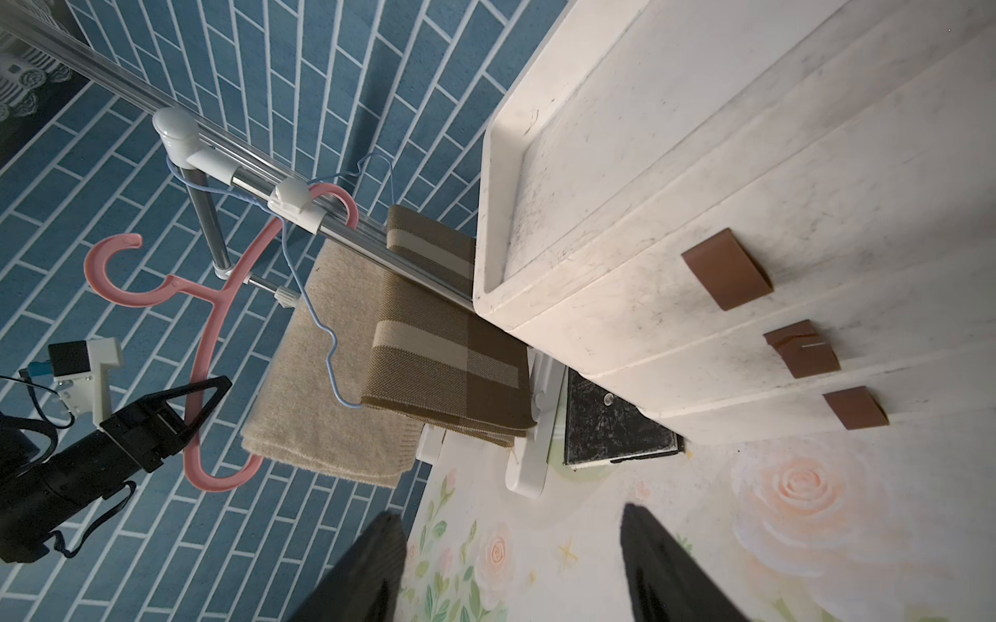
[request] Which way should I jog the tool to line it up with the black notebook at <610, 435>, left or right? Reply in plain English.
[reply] Compared with the jaws, the black notebook at <610, 435> is off to the right.
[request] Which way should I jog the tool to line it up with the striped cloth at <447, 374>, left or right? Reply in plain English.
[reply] Compared with the jaws, the striped cloth at <447, 374> is off to the left.
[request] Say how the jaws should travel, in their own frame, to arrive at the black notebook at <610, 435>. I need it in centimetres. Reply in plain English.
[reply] Measured from the fingertips in the end effector's frame, the black notebook at <610, 435> lies 11.9 cm right, 19.5 cm down and 23.9 cm forward.
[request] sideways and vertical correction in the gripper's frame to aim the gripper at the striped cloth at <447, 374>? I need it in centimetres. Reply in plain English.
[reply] The in-plane displacement from the gripper axis to the striped cloth at <447, 374> amounts to 7.4 cm left and 17.0 cm down.
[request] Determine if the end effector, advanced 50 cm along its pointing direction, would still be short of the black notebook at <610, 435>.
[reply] No
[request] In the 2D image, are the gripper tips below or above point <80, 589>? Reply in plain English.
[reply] In the 2D image, the gripper tips are above point <80, 589>.
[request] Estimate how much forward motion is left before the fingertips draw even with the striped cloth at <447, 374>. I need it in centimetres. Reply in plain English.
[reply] Along the tool axis, the striped cloth at <447, 374> sits beyond the tool tip by 31.3 cm.
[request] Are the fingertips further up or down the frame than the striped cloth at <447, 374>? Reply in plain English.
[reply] The fingertips are further down in the frame.
